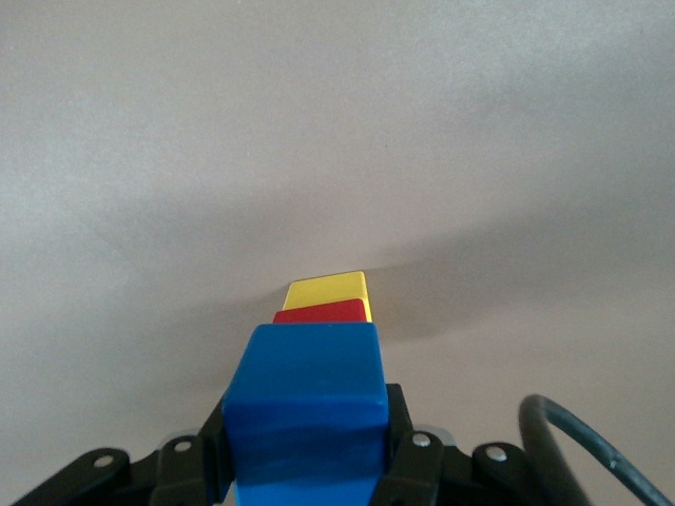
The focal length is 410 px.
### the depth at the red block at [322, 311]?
0.217m.

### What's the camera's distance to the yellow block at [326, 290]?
0.249m.

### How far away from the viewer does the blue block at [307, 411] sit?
0.117m.

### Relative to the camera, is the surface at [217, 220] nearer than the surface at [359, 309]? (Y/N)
N.

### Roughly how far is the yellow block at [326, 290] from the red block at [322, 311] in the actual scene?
0.033m.

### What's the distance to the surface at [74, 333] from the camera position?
0.287m.

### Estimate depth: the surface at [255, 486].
0.124m.

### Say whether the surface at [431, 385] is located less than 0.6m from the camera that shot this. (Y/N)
Y.

